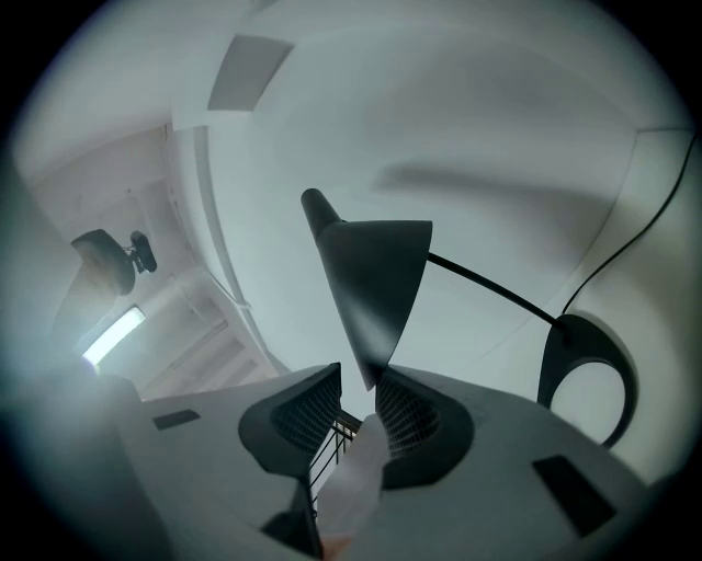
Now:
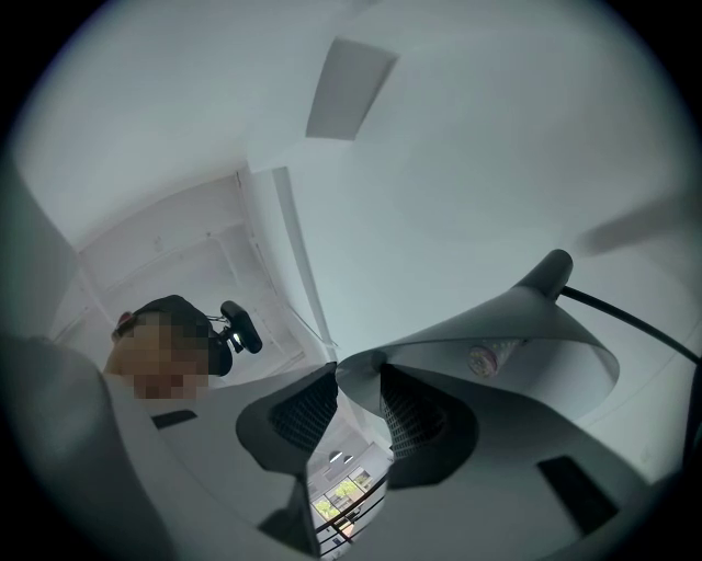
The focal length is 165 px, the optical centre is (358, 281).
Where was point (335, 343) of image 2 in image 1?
[248, 303]
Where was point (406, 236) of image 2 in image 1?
[279, 193]
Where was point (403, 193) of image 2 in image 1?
[277, 158]
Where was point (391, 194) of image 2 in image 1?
[270, 159]
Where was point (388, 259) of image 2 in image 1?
[270, 213]
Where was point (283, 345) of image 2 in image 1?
[204, 314]
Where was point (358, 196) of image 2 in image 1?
[251, 159]
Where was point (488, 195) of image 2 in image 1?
[325, 160]
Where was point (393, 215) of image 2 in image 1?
[271, 176]
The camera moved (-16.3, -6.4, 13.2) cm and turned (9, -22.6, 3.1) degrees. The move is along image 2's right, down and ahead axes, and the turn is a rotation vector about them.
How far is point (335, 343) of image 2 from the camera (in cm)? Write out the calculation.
Match in image 1: (248, 303)
Lens distortion: too large to triangulate
Depth by eye ≈ 119.5 cm
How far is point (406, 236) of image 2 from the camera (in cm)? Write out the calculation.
Match in image 1: (279, 193)
Lens distortion: too large to triangulate
Depth by eye ≈ 36.7 cm
